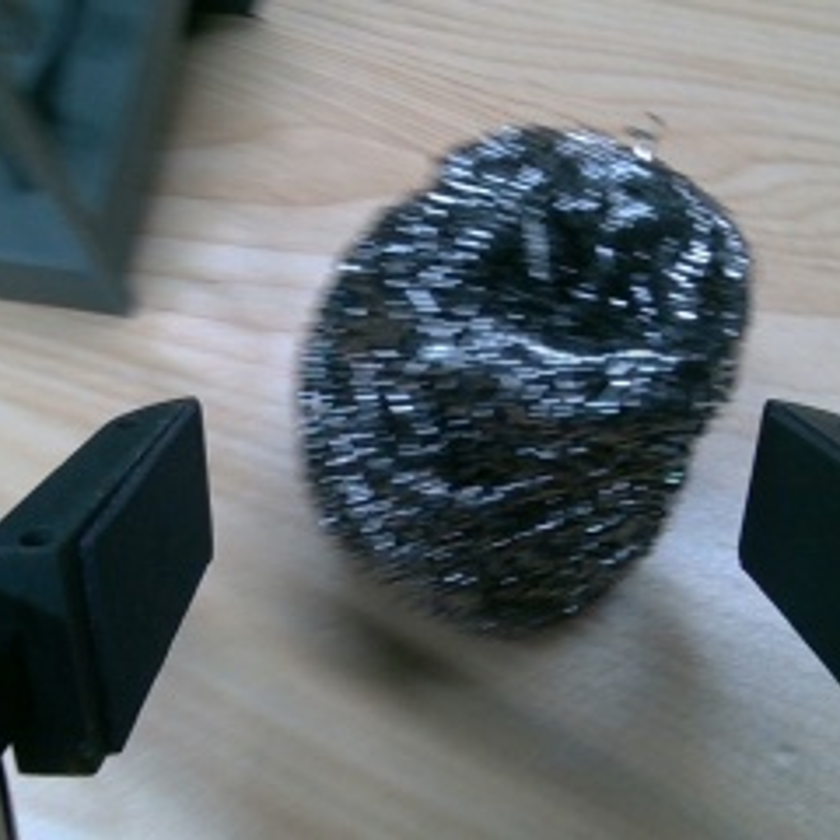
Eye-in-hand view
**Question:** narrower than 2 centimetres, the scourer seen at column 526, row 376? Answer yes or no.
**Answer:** no

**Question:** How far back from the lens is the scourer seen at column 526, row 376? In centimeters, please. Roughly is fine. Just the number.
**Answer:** 8

